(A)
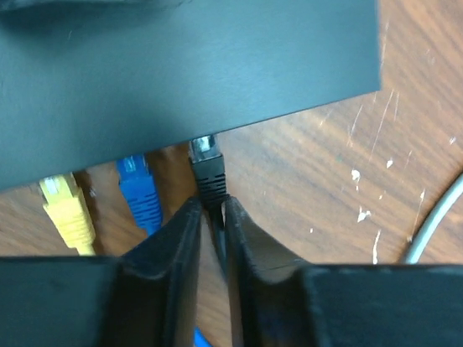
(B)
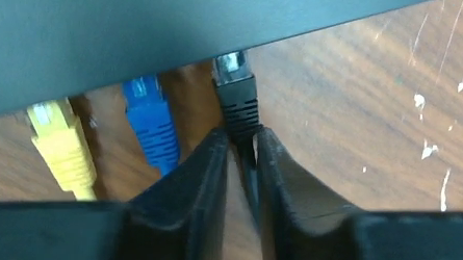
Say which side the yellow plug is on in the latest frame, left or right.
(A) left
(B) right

(A)

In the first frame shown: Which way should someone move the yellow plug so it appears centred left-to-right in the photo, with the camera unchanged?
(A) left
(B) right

(B)

